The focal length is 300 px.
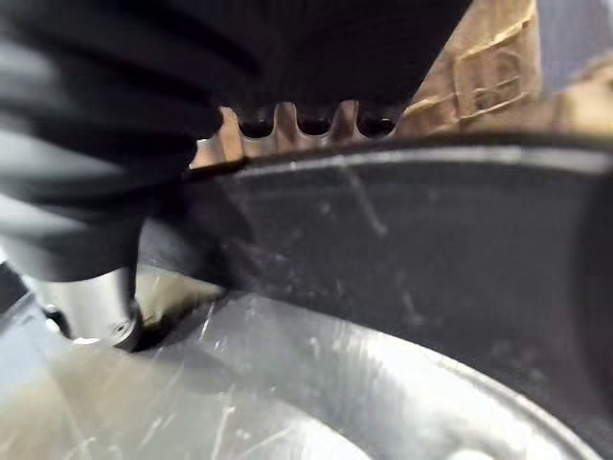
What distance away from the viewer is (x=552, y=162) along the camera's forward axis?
0.061 metres

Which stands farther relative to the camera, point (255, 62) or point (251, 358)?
point (251, 358)

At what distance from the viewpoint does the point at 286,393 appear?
11.5 centimetres

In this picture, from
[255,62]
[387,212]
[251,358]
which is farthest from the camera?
[251,358]

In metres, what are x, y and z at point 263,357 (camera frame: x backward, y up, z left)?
(-0.128, -0.048, 0.012)

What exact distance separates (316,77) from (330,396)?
0.329ft

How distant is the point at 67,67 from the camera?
0.198 ft

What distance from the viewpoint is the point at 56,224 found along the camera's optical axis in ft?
0.308

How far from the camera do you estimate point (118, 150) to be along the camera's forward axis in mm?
83

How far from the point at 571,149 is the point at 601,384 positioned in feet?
0.206

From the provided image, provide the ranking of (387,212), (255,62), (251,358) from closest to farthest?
(255,62) → (387,212) → (251,358)

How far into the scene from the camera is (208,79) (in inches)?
2.46

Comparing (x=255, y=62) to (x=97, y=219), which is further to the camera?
(x=97, y=219)

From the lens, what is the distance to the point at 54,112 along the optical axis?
6.6 centimetres

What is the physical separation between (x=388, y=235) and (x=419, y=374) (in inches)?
1.97

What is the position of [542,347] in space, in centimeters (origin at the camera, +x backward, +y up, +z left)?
(-8.2, -2.8, -6.8)

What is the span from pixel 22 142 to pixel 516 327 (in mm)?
136

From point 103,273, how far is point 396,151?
9.6cm

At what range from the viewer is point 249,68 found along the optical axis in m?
0.061

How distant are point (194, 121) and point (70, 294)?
7.3 centimetres

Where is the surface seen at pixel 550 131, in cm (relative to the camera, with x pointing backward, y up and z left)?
(-6.5, 2.4, -5.6)

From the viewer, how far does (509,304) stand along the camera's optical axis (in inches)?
3.20

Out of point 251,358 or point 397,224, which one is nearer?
point 397,224
